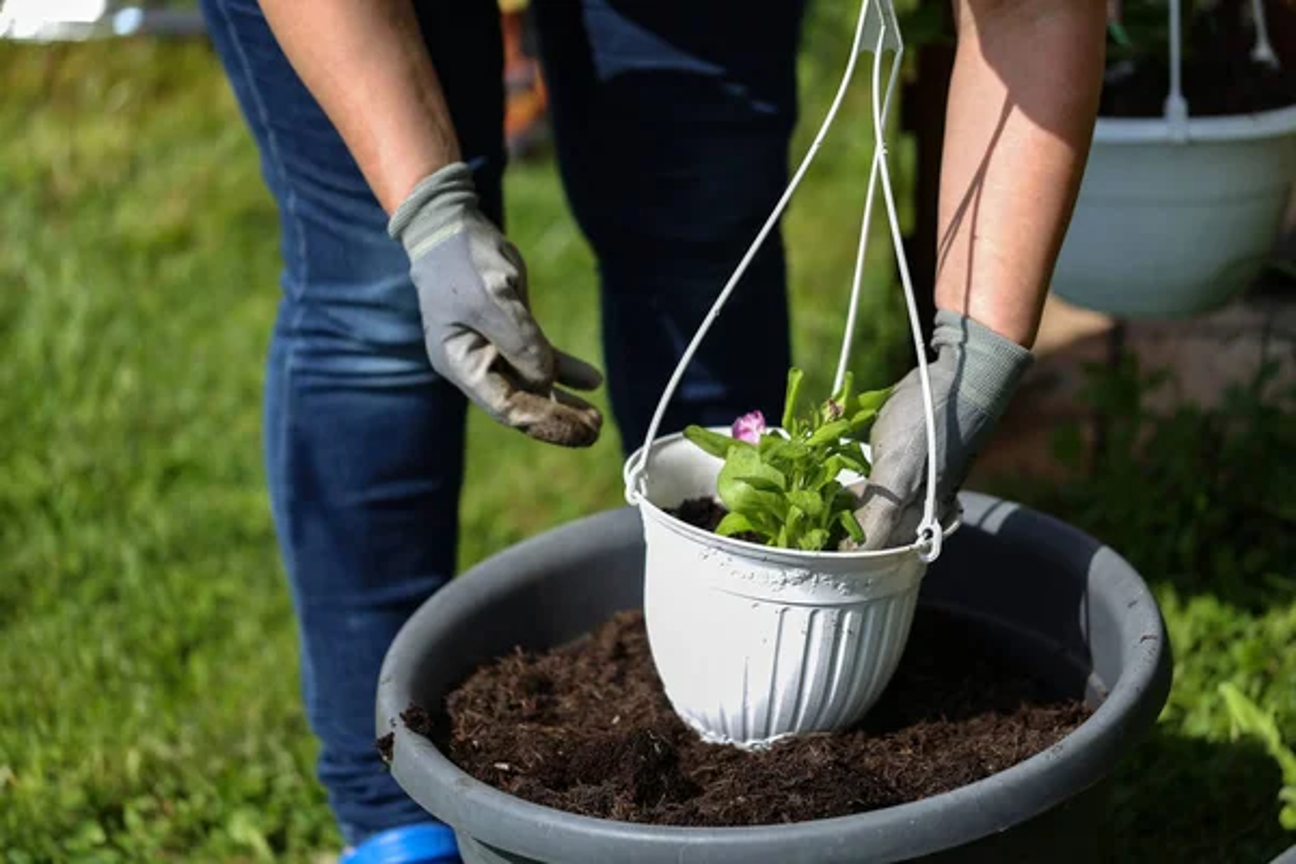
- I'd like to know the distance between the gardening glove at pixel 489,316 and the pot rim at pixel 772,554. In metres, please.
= 0.25
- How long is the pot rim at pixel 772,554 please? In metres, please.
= 0.19
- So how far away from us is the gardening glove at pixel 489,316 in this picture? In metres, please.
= 1.59
